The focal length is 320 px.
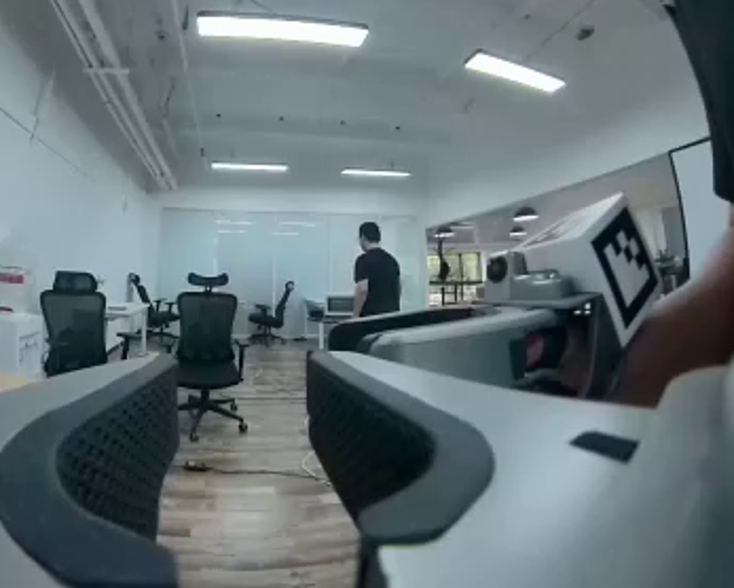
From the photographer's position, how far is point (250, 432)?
92.75 inches

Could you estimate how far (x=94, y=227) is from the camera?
8.678ft

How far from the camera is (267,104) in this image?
13.738 ft

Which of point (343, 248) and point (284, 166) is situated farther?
point (343, 248)

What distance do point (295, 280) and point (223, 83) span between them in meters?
3.61

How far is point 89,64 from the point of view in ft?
4.37

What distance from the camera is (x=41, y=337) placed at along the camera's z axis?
1421mm

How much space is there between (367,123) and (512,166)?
8.447 ft

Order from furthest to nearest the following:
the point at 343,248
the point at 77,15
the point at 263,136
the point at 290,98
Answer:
the point at 343,248 > the point at 263,136 > the point at 290,98 > the point at 77,15

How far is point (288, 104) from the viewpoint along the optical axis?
4.27m

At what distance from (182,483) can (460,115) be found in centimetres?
617.0

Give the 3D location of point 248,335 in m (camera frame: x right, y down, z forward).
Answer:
(-2.058, 0.814, 5.601)

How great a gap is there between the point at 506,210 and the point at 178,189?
231.68 inches

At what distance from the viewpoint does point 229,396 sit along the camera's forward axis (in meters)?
2.98

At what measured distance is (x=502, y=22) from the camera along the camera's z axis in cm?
285.9

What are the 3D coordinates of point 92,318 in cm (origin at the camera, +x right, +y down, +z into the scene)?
(-199.1, 31.6, 185.1)

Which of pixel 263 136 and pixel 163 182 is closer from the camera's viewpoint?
pixel 163 182

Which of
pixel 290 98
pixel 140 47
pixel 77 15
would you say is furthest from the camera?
pixel 290 98

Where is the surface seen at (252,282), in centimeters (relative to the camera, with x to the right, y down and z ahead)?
(-199.1, -15.4, 550.5)

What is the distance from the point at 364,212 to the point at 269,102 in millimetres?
2830

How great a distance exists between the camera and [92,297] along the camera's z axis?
6.143 feet

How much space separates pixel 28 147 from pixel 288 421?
3019 millimetres
